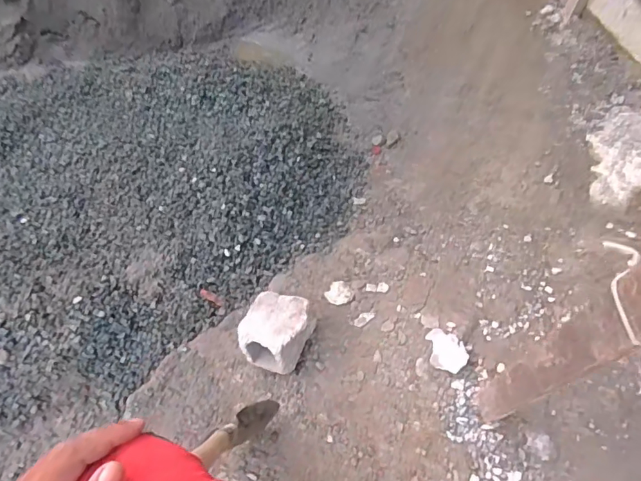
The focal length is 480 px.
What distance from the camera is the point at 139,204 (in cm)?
167.4

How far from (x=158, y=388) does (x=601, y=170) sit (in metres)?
1.55

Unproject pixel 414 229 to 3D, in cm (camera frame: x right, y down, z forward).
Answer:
(32.7, -3.8, 165.6)

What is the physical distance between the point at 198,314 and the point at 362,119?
3.341 ft

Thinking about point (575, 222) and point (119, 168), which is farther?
point (119, 168)

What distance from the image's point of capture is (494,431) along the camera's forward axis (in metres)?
1.19

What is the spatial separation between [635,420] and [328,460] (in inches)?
31.58

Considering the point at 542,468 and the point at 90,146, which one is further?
the point at 90,146

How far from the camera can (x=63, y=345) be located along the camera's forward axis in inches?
56.29

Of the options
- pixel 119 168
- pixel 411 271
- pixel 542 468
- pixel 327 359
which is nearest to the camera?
pixel 542 468

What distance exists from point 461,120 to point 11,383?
1764 millimetres

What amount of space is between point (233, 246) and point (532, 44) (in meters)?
1.35

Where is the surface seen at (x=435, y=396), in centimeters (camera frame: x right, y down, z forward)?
(29.9, 40.6, 123.2)

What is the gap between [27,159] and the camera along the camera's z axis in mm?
1784

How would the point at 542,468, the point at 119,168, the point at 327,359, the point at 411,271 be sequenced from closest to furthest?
the point at 542,468
the point at 327,359
the point at 411,271
the point at 119,168

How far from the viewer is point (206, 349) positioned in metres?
1.48

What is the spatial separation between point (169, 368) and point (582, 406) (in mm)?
1159

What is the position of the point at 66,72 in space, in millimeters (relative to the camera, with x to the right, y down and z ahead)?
(-1078, -713, 2032)

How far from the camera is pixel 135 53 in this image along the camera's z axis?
2.10 metres

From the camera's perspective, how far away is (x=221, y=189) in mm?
1681

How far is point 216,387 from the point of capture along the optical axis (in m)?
1.38

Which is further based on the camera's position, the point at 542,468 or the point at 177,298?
the point at 177,298

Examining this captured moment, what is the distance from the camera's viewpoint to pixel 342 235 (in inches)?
66.44
